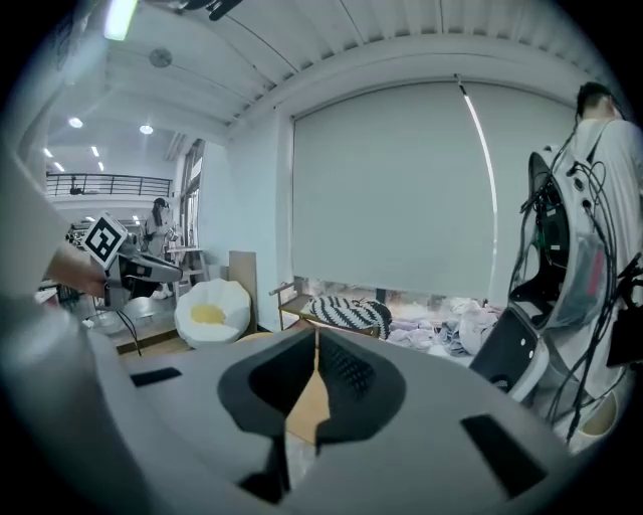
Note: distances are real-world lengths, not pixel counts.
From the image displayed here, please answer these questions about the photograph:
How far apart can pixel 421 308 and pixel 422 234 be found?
0.675 metres

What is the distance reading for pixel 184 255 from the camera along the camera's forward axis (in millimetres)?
1857

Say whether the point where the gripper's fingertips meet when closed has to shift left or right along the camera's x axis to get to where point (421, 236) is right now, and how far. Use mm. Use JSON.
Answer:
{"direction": "right", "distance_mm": 730}

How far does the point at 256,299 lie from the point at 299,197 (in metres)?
1.246

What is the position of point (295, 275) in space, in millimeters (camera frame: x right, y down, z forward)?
(-245, 213, 1591)

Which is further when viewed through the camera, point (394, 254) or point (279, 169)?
point (279, 169)

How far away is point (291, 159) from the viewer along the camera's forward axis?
1472mm

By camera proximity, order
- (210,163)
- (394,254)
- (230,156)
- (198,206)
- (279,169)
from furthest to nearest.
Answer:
1. (198,206)
2. (210,163)
3. (230,156)
4. (279,169)
5. (394,254)

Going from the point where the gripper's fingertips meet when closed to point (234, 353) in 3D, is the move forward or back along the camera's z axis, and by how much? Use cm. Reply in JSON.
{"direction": "back", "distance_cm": 4.0}

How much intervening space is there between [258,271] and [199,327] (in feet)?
2.840

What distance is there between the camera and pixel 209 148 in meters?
2.298

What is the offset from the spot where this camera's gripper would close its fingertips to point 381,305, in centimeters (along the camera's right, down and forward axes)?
(39.3, 25.8, 76.9)

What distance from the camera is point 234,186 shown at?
177.4 cm

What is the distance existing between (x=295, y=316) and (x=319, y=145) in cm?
167.5

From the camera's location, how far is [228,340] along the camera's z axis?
1209mm

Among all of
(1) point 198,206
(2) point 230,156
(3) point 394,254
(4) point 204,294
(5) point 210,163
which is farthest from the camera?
(1) point 198,206

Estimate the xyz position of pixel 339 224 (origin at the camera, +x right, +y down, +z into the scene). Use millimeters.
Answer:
(172, -259, 1274)

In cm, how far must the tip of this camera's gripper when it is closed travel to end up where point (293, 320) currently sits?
143.1

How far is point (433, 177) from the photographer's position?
0.846 metres

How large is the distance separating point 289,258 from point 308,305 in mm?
706

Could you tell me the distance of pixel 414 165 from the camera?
0.903 meters

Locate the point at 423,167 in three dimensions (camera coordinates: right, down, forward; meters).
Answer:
(0.749, -0.627, 0.870)

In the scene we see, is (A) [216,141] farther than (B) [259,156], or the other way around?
(A) [216,141]

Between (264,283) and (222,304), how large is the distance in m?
0.642

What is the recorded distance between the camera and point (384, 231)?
1085 mm

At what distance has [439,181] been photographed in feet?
2.723

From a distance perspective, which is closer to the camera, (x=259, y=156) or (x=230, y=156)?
(x=259, y=156)
